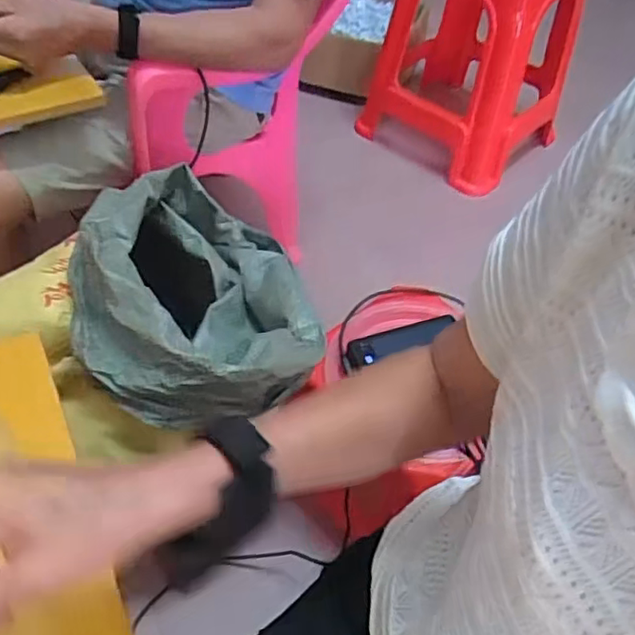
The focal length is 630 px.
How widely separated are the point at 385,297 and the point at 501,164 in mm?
774

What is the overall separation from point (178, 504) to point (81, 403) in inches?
14.29

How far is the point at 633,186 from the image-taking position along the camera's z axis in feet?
0.727

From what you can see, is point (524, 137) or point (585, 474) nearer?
point (585, 474)

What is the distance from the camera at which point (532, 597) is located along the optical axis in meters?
0.248

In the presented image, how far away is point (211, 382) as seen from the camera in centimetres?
56.9

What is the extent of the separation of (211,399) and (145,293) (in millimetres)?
118

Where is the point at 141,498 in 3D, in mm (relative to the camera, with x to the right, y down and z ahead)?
(-83, 86, 298)

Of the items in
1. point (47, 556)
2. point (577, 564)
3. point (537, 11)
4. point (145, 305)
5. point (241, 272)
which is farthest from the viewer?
point (537, 11)

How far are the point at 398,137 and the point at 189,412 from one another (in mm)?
1159

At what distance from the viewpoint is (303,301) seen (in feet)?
2.463

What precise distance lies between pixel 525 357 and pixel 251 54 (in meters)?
0.658

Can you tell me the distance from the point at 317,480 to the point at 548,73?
153.0cm

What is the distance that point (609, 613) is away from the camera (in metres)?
0.224

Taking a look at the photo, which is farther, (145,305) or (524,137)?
(524,137)

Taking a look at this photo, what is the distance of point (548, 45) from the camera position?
152.7cm

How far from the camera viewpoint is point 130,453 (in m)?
0.635

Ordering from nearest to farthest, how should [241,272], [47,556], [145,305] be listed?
[47,556] → [145,305] → [241,272]

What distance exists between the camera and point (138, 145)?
856mm

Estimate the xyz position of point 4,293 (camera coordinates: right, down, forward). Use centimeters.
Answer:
(-34.2, -2.7, 68.8)

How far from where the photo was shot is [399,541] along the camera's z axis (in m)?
0.470

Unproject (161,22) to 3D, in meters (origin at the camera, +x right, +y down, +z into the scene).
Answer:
(-0.183, -0.346, 0.739)

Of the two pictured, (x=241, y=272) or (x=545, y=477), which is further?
(x=241, y=272)
